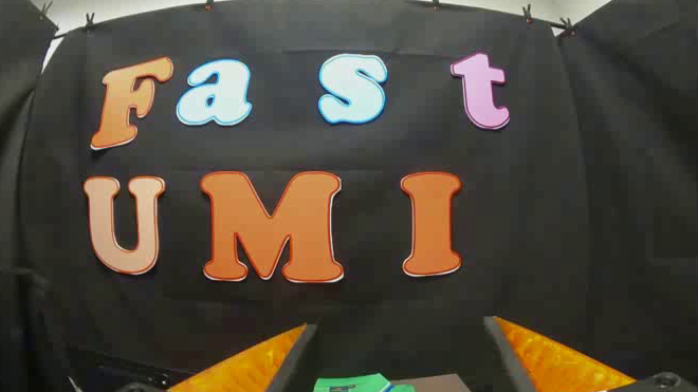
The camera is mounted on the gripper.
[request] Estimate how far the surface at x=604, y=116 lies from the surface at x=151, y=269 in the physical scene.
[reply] 60.3 inches.
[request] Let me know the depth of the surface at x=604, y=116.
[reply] 36.5 inches.
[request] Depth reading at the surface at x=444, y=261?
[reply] 35.6 inches.
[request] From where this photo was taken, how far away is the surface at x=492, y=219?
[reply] 36.9 inches.
